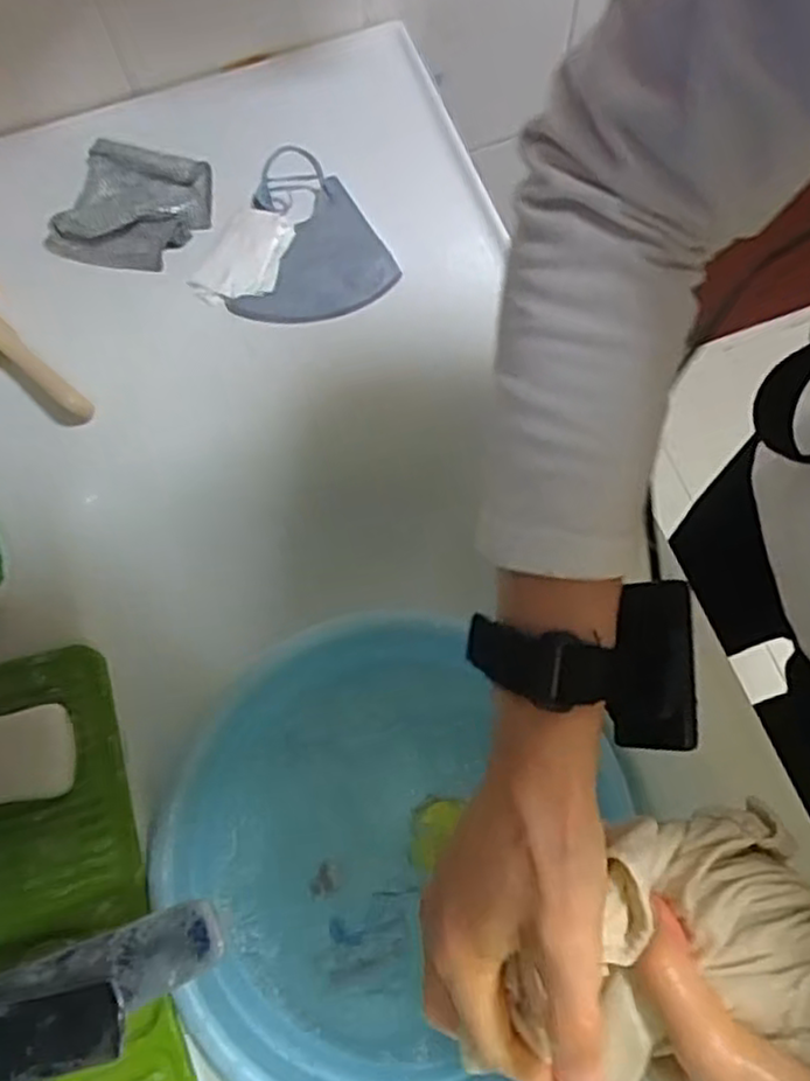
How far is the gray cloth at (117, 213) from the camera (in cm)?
61.0
